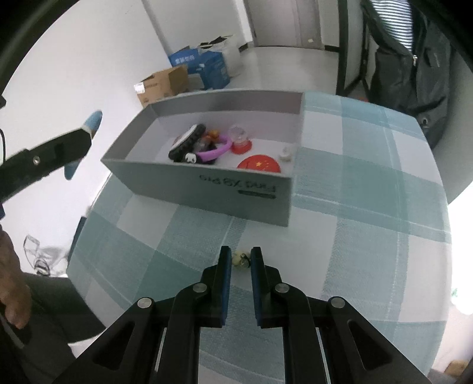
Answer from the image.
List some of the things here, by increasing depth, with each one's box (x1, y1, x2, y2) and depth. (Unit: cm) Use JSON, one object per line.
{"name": "small white object", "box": [231, 251, 250, 268], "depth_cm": 12.7}
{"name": "gray cardboard box", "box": [102, 90, 303, 226], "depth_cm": 16.2}
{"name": "small white object", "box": [279, 146, 293, 162], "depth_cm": 16.2}
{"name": "red round badge", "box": [237, 154, 281, 173], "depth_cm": 16.5}
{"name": "small orange toy", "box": [205, 129, 220, 141], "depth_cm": 18.7}
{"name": "brown cardboard box", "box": [134, 65, 189, 107], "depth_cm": 69.8}
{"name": "small white object", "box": [134, 82, 145, 94], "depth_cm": 71.6}
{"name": "blue cardboard box", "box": [169, 49, 230, 90], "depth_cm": 92.5}

